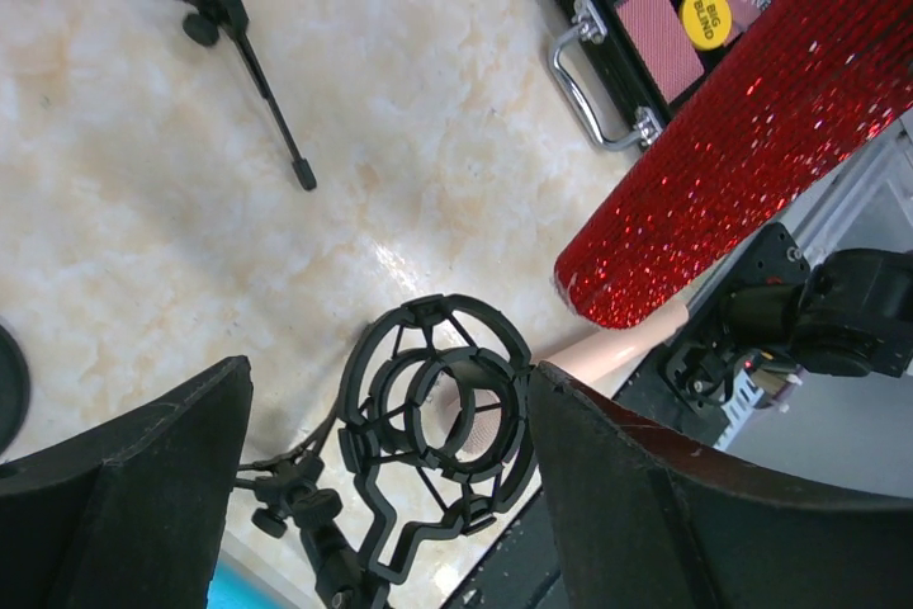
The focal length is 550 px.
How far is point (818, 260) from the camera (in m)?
0.549
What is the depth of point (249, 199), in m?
0.365
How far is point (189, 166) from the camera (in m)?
0.352
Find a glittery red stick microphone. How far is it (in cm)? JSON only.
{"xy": [807, 89], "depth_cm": 11.5}
